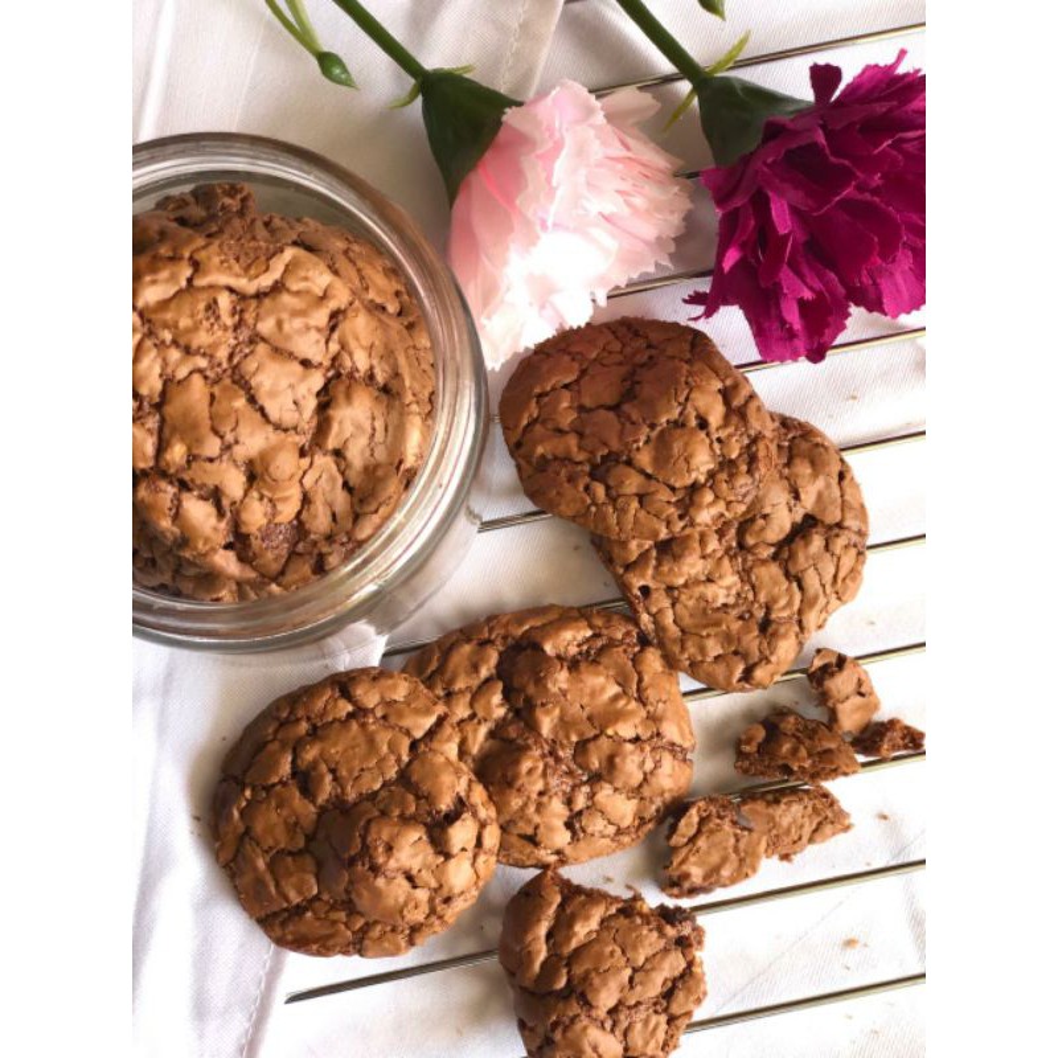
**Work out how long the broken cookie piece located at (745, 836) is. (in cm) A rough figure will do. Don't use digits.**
Four centimetres

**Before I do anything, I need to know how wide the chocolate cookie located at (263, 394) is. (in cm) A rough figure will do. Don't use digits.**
Seven centimetres

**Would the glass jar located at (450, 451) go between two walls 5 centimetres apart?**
No

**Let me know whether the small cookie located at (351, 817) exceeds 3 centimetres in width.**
Yes

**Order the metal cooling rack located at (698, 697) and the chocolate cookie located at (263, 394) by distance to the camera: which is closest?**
The chocolate cookie

